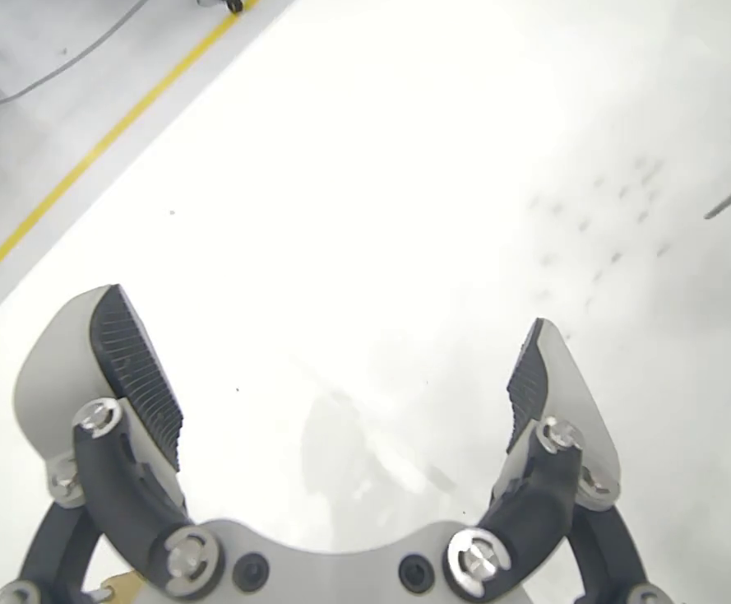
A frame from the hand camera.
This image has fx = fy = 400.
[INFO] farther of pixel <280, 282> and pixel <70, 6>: Pixel <70, 6>.
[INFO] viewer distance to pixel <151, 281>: 28.4 centimeters.
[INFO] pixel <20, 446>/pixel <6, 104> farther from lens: Pixel <6, 104>.
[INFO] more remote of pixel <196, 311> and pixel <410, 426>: Pixel <196, 311>.
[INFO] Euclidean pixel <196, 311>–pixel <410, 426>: 16.2 centimeters.
